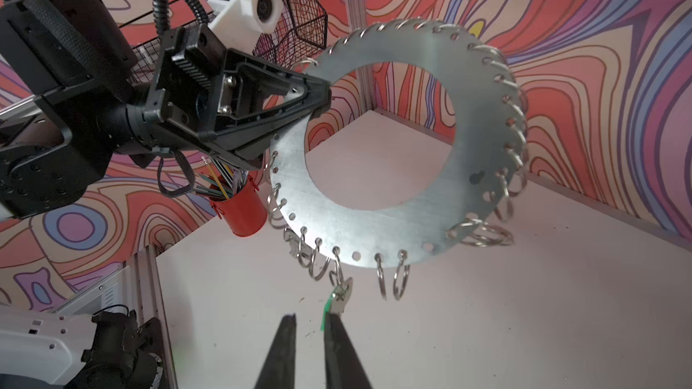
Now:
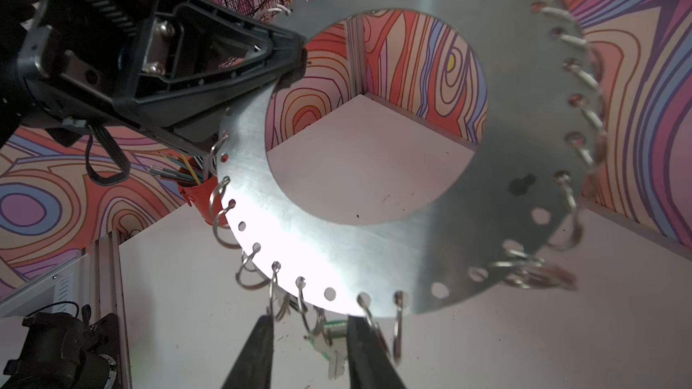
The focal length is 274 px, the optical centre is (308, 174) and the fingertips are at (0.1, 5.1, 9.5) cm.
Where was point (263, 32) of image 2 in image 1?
[299, 79]
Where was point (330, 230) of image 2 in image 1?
[354, 214]
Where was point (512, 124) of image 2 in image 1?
[469, 142]
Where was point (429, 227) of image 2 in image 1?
[420, 208]
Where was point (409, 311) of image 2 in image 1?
[408, 261]
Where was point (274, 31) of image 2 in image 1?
[307, 78]
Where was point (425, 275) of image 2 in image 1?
[418, 238]
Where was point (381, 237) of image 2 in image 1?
[389, 217]
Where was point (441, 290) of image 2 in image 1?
[429, 246]
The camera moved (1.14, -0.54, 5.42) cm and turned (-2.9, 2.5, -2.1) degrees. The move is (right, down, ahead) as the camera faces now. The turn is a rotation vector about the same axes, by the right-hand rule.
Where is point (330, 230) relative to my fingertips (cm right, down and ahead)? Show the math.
In image 1: (354, 214)
Lens distortion: small
Corrected for the turn = (354, 214) rotated by (2.9, -2.5, 2.1) degrees = (340, 201)
Disparity in y = 201 − 230 = -29 px
Pixels from centre = 201 − 174 = 27 px
Depth = (focal length × move down − pixels from centre × move ahead) / disparity = (274 × (-0.54) − 27 × 5.42) / (-29) = (-147.96 − 146.34) / (-29) = -294.3 / (-29) = 10.1 cm
Right of the camera ≈ 0.8 cm
Down from the camera ≈ 1.9 cm
From the fingertips = (right, down, depth) − fingertips = (0.8, 1.9, 10.1) − (0.1, 5.1, 9.5) = (0.7, -3.2, 0.6) cm
Is that point where the fingertips would close? no
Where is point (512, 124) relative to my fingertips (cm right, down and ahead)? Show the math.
In image 1: (469, 142)
Lens distortion: small
Corrected for the turn = (469, 142) rotated by (2.9, -2.5, 2.1) degrees = (456, 134)
Disparity in x = 456 − 512 = -56 px
Pixels from centre = 456 − 308 = 148 px
Depth = (focal length × move right − pixels from centre × move ahead) / disparity = (274 × 1.14 − 148 × 5.42) / (-56) = (312.36 − 802.16) / (-56) = -489.8 / (-56) = 8.7 cm
Right of the camera = (x − centre x) × depth / focal length = (512 − 308) × 8.7 / 274 = 6.5 cm
Down from the camera = (y − centre y) × depth / focal length = (124 − 174) × 8.7 / 274 = -1.6 cm
From the fingertips = (right, down, depth) − fingertips = (6.5, -1.6, 8.7) − (0.1, 5.1, 9.5) = (6.4, -6.7, -0.8) cm
Is that point where the fingertips would close? no
